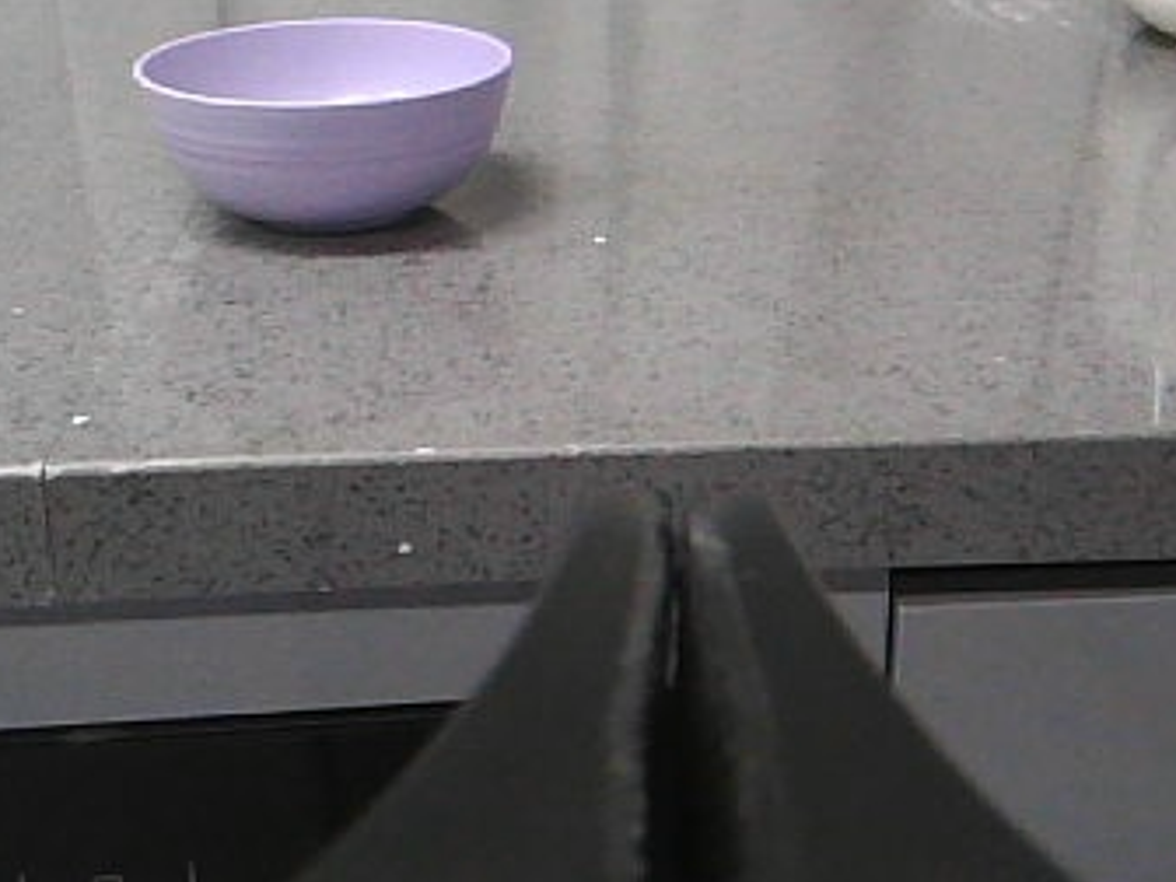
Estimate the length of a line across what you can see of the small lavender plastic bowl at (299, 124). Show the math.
Actual size ≈ 11.5 cm
Edges: (155, 124), (495, 124)
Size in the image = 495 − 155 = 340 px
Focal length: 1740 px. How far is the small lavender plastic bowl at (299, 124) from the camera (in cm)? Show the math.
Depth = focal length × actual size / size in the image = 1740 × 11.5 / 340 = 58.9 cm
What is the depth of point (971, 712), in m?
0.516
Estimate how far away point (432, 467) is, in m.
0.459
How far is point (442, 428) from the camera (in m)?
0.474
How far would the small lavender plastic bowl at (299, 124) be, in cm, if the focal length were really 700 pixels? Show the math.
Depth = focal length × actual size / size in the image = 700 × 11.5 / 340 = 23.7 cm
